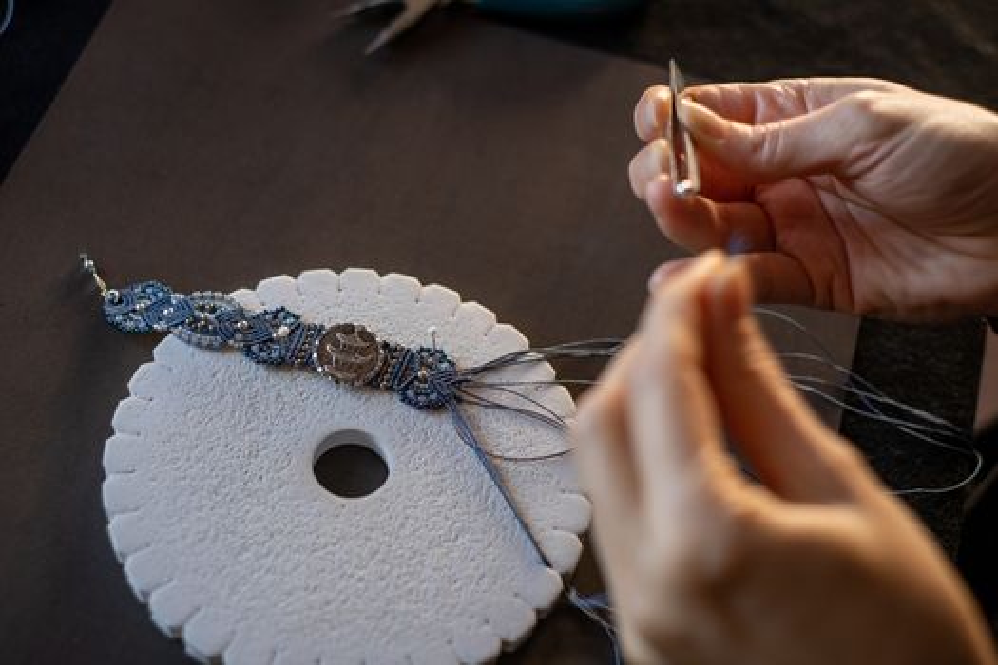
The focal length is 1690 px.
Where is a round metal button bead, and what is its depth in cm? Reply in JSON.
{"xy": [348, 354], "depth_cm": 52.5}
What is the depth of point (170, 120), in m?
0.603
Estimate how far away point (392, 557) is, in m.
0.497
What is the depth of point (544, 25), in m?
0.667
